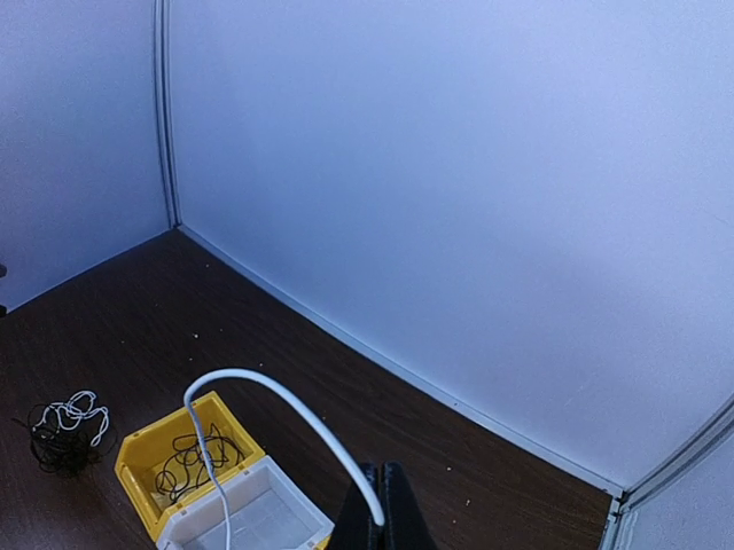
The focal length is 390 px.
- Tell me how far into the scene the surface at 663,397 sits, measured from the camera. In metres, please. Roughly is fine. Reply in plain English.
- Seen from the camera, the surface at 663,397 lies at a depth of 0.40 m.
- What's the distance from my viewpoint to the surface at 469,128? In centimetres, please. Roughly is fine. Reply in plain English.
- The surface at 469,128 sits 43 cm from the camera.
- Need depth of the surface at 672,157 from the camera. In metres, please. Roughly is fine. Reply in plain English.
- Measured from the camera, the surface at 672,157 is 0.30 m away.
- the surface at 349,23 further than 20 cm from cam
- Yep
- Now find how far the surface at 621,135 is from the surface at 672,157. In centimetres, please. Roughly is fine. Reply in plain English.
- As the crow flies, the surface at 672,157 to the surface at 621,135 is 6 cm.
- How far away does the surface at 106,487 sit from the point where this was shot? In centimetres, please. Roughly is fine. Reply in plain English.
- The surface at 106,487 appears at a camera distance of 39 cm.
